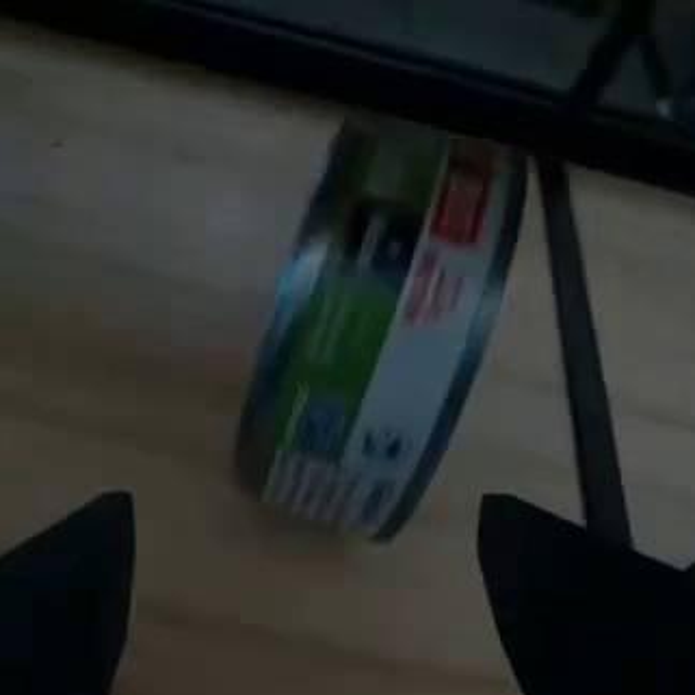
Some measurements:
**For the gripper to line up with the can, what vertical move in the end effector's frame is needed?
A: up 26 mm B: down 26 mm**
A

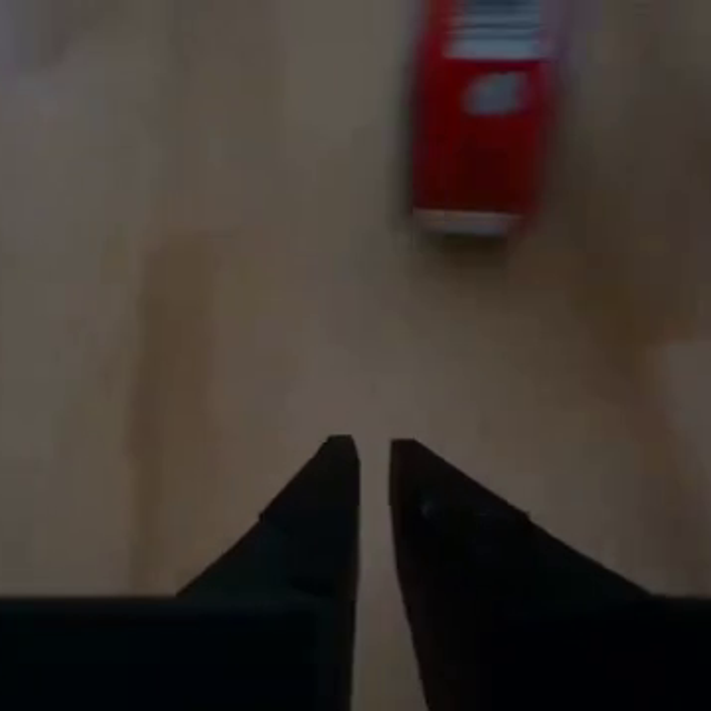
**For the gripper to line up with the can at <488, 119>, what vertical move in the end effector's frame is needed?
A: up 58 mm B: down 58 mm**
A

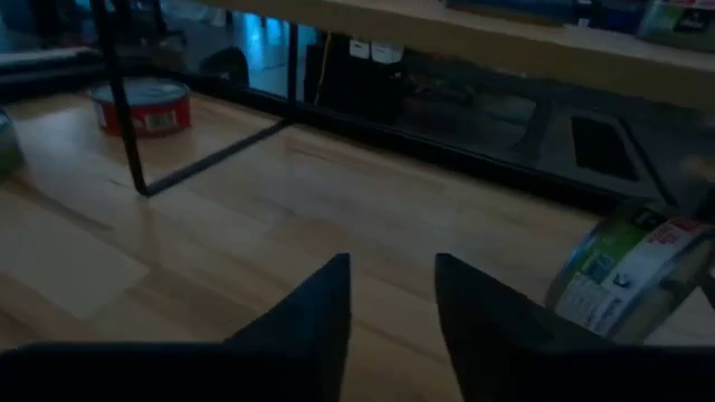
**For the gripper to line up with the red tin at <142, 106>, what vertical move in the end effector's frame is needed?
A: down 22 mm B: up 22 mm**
B

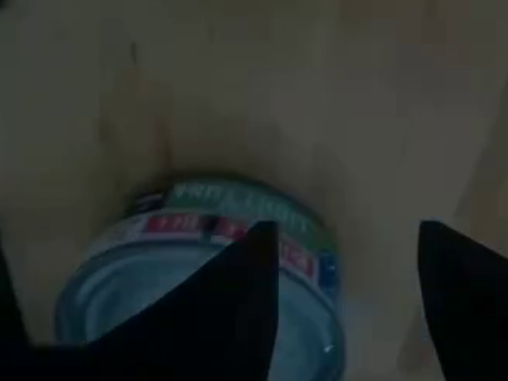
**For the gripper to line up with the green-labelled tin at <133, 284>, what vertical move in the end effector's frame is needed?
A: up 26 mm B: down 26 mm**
B

